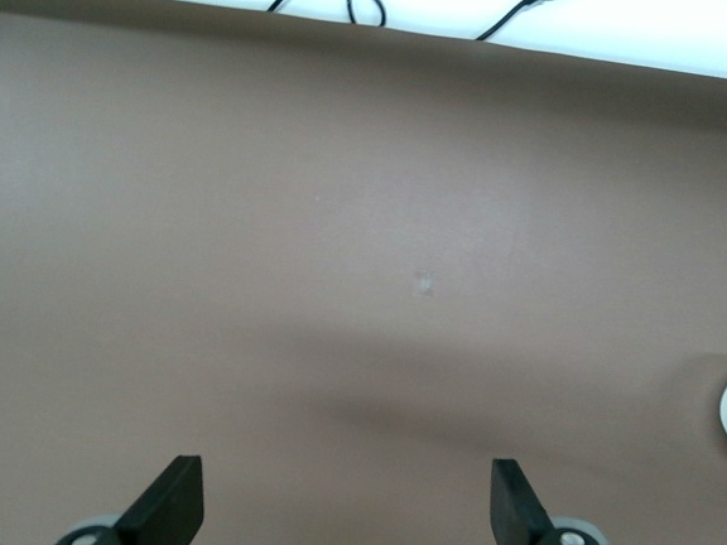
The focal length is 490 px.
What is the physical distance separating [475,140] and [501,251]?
12.9 cm

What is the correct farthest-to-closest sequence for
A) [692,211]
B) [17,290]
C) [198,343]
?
[17,290] → [198,343] → [692,211]

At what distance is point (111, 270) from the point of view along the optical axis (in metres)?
0.62

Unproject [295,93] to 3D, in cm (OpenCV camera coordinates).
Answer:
(-7.9, -21.1, 58.4)

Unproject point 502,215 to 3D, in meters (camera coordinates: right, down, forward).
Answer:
(0.157, -0.064, 0.545)

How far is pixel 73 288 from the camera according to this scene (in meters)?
0.63

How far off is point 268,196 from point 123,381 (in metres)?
0.29

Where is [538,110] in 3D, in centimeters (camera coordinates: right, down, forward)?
(19.5, -18.1, 54.1)

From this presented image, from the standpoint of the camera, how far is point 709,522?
0.51m

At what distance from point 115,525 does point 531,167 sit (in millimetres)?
523

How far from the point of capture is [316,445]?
0.57m

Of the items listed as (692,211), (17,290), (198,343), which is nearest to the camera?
(692,211)

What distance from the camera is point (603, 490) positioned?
52.3cm

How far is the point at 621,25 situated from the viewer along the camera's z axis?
1.725 ft

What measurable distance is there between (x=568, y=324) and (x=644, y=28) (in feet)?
1.09

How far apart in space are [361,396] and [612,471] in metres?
0.29

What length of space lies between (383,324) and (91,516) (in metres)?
0.45

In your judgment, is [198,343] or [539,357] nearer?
[539,357]

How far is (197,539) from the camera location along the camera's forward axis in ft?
1.95

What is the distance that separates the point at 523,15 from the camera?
0.54 meters

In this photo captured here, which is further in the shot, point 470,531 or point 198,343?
point 198,343

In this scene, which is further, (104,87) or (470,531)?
(104,87)

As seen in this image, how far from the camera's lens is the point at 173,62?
609 mm
